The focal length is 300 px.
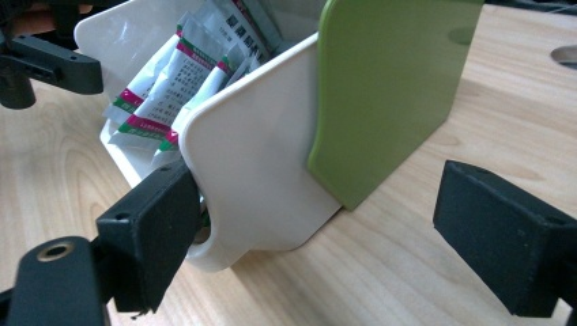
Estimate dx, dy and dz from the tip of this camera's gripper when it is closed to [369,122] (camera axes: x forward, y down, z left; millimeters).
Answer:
(29, -26, -30)

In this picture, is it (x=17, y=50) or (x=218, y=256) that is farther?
(x=17, y=50)

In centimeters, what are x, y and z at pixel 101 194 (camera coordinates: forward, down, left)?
(22.7, 2.5, 14.4)

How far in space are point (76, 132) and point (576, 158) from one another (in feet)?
1.347

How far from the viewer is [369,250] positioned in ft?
0.541

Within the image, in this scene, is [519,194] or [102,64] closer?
[519,194]

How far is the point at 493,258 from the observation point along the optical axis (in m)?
0.073

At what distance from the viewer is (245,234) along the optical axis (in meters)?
0.116

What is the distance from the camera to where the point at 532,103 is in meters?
0.228

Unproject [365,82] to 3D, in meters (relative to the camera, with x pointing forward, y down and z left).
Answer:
(0.122, -0.033, -0.032)

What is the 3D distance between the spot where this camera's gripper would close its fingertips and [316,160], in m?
0.015

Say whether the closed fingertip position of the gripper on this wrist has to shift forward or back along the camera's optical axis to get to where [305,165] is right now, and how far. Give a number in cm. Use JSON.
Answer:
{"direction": "forward", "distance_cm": 1.8}

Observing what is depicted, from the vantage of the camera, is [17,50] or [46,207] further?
[46,207]

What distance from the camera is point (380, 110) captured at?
0.144m

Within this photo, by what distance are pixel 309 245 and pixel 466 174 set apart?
0.107 meters

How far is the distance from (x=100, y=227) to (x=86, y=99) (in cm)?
35.3

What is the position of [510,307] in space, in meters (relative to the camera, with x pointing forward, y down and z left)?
(0.068, 0.034, -0.052)

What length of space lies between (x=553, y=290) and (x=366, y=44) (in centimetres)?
9.0

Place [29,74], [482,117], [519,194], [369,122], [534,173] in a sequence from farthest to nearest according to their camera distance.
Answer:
1. [482,117]
2. [534,173]
3. [29,74]
4. [369,122]
5. [519,194]

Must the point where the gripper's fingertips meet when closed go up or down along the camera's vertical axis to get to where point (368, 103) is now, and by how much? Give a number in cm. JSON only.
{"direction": "up", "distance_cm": 3.3}

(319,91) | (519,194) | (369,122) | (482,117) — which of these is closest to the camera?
(519,194)

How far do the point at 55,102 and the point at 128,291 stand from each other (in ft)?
1.263

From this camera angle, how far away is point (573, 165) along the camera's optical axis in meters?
0.184

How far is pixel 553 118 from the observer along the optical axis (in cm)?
21.4

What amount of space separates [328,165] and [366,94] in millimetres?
35

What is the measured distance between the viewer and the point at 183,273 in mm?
171

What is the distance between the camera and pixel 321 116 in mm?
111
